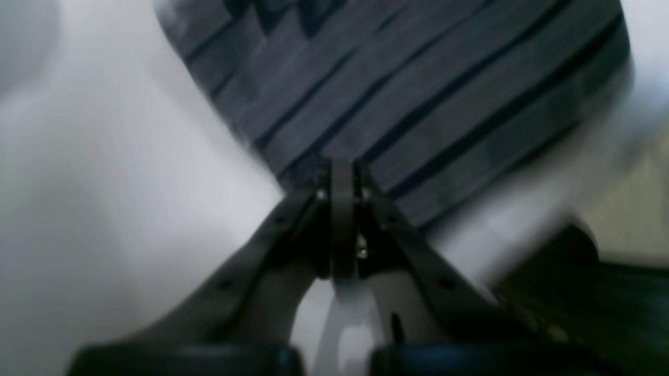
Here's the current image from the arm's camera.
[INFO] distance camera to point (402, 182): 20.2 centimetres.
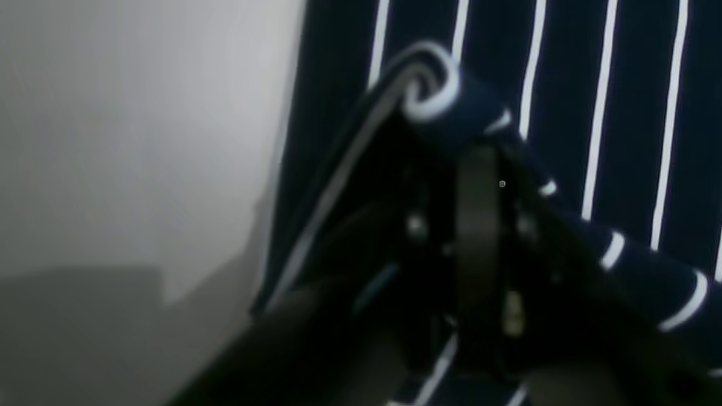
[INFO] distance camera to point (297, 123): 18.4 centimetres.
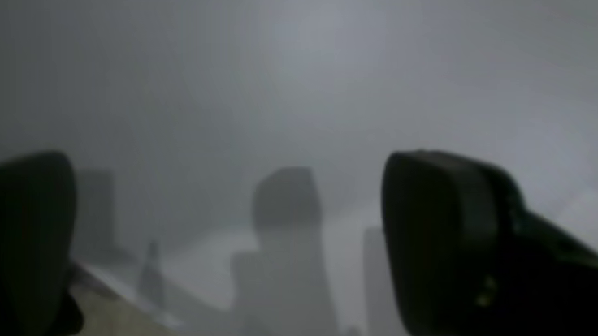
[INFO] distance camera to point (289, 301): 16.9 centimetres.
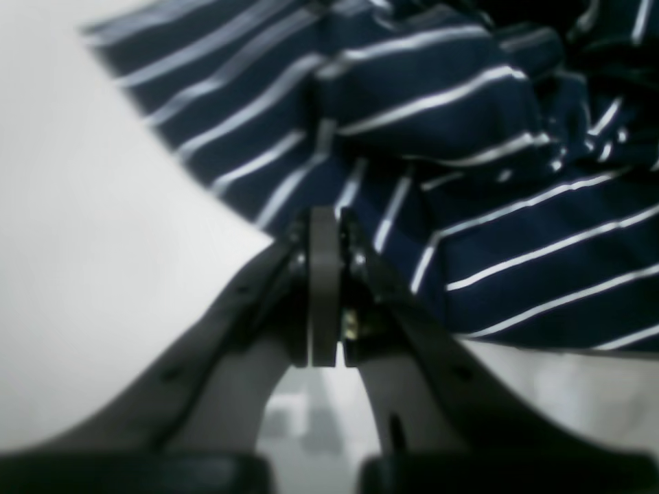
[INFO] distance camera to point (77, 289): 15.5 centimetres.
